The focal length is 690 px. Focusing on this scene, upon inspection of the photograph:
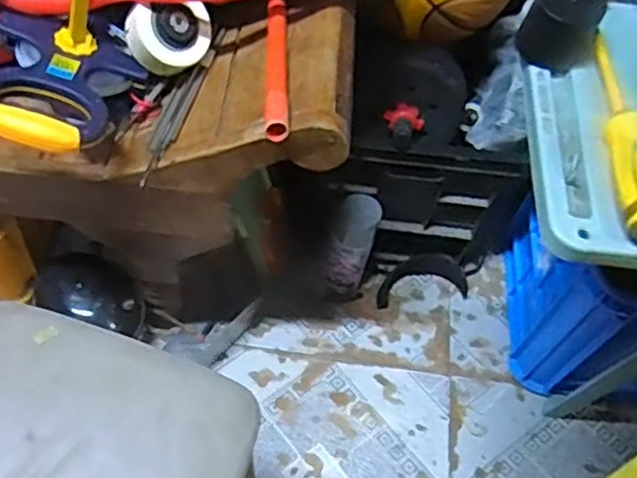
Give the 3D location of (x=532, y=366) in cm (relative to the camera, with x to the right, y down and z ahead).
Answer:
(33.0, 20.5, 111.3)

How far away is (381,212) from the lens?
1050mm

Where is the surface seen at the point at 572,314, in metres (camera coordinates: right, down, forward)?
(0.344, 0.109, 0.993)

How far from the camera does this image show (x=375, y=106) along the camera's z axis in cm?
98.9

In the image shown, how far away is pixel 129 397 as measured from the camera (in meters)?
0.586

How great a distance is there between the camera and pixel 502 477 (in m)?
1.052

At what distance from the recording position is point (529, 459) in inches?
42.37

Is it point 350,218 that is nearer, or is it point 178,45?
point 178,45

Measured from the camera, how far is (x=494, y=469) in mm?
1058

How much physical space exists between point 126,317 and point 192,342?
131 mm

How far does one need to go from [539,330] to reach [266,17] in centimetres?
60.0

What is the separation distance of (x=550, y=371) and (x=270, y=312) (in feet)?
1.469

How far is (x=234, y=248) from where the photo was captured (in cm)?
110.5

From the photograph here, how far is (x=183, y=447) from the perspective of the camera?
56.6 centimetres

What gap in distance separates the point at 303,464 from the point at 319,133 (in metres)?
0.547

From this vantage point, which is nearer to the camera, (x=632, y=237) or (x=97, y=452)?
(x=632, y=237)

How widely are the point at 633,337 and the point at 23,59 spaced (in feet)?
2.648

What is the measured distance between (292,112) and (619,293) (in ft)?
1.616

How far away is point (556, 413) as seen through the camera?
3.649 feet

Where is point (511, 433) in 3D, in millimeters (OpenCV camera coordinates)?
(297, 308, 1095)

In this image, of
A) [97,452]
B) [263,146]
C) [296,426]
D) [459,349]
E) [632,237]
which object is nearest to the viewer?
[632,237]

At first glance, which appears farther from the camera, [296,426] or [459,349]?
[459,349]

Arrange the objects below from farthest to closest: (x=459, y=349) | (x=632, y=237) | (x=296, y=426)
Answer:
1. (x=459, y=349)
2. (x=296, y=426)
3. (x=632, y=237)
